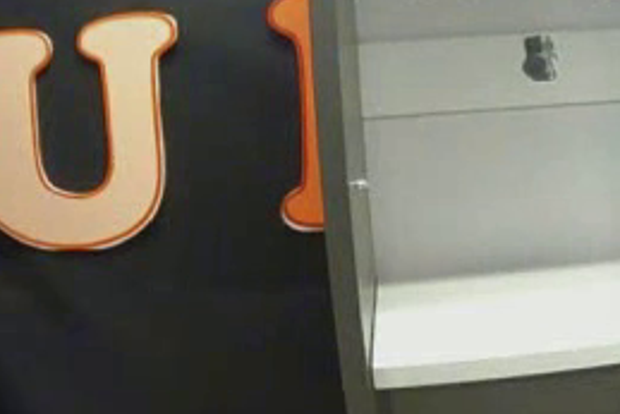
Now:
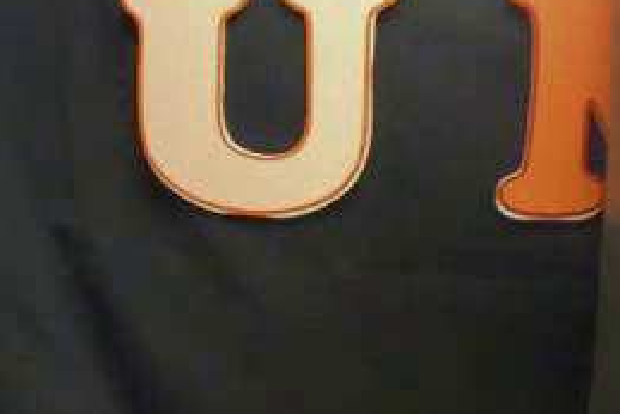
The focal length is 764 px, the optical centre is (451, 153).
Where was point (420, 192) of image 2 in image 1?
[212, 215]
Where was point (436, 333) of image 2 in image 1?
[249, 346]
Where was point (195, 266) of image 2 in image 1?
[34, 301]
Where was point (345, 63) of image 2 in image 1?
[137, 104]
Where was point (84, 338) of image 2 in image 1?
out of view
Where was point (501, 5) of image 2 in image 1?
[268, 37]
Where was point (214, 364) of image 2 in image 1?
[60, 390]
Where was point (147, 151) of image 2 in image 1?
out of view
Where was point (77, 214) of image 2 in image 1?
out of view
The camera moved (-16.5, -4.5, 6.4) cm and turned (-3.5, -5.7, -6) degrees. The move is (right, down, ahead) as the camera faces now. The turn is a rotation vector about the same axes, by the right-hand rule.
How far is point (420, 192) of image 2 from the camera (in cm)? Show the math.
In image 1: (212, 215)
Lens distortion: too large to triangulate
Estimated depth ≈ 84.5 cm
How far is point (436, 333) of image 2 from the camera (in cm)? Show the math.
In image 1: (249, 346)
Lens distortion: too large to triangulate
Estimated depth ≈ 86.1 cm
